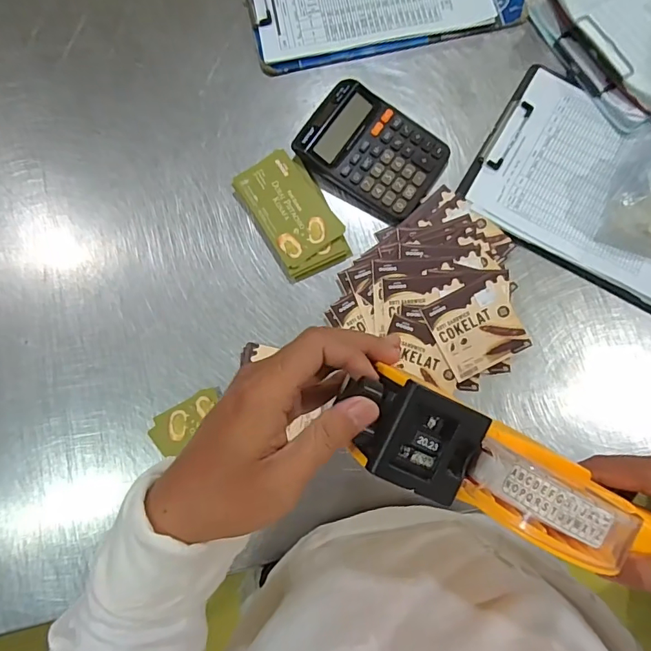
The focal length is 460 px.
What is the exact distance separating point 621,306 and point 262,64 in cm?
52.2

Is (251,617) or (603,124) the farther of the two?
(603,124)

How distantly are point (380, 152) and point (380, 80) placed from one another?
11.1 centimetres

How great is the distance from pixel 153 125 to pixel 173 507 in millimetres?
513

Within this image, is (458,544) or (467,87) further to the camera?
(467,87)

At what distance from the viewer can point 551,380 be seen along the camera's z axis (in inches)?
20.08

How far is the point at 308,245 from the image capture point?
0.533 meters

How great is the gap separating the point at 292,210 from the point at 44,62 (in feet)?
1.297

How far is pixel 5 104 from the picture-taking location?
1.940 ft

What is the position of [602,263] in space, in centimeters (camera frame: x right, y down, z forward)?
(31.5, -7.1, 52.8)

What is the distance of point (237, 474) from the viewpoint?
0.232 metres

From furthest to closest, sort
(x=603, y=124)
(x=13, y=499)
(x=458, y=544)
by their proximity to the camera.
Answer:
(x=603, y=124), (x=13, y=499), (x=458, y=544)

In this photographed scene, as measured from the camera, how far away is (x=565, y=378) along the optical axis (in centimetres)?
51.1

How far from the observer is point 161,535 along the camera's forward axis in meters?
0.237

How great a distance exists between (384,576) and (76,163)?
1.877 ft

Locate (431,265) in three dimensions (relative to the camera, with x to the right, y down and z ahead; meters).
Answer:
(0.118, -0.067, 0.517)

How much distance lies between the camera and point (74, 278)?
0.555 m

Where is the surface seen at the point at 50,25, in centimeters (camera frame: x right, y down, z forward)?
(-37.1, -40.5, 62.7)

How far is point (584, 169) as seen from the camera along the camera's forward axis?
0.555 meters

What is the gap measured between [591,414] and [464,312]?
175 millimetres

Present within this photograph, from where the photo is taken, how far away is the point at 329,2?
1.977 ft

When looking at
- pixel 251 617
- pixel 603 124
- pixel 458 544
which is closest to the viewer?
pixel 458 544

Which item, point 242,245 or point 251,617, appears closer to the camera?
point 251,617
